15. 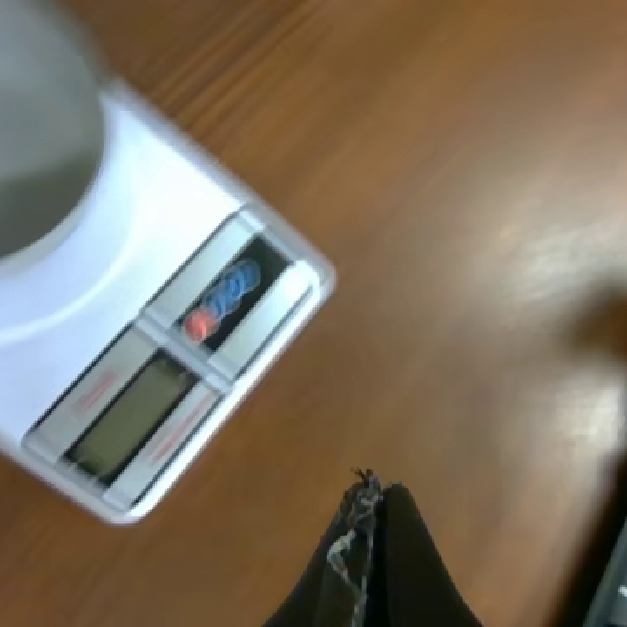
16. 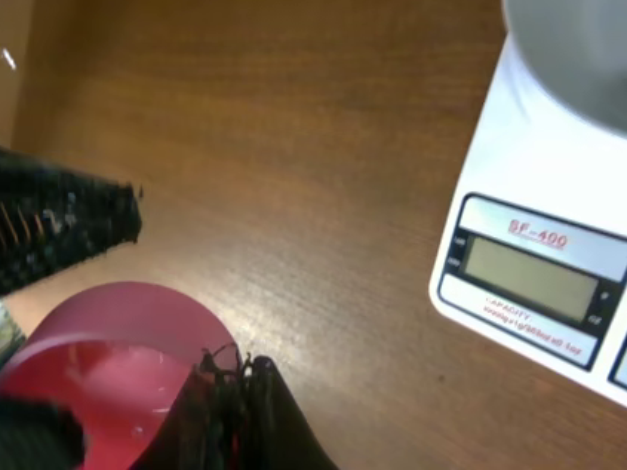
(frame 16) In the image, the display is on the right.
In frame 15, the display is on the left.
